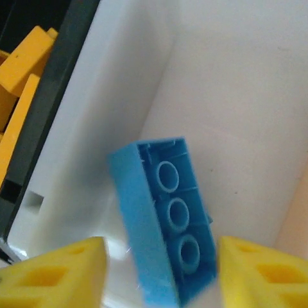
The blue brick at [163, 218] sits 14 mm from the gripper's fingertips.
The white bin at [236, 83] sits 109 mm from the gripper's fingertips.
